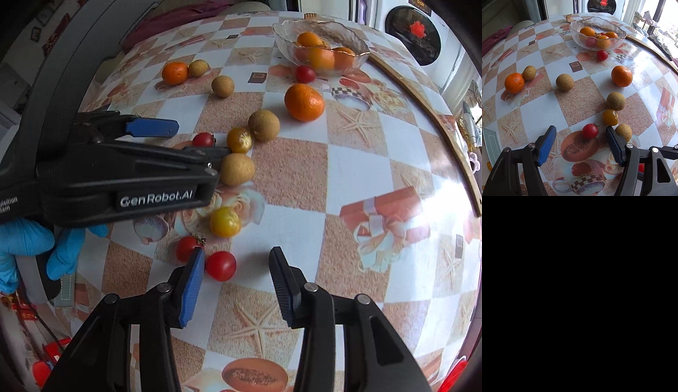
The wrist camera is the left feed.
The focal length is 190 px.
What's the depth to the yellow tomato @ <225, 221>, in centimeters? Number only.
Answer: 12.4
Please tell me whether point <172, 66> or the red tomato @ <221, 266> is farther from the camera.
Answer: point <172, 66>
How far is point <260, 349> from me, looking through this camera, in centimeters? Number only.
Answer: 10.8
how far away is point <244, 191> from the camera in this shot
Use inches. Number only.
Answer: 5.8
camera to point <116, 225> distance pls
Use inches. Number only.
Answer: 6.5
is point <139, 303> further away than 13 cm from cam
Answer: no
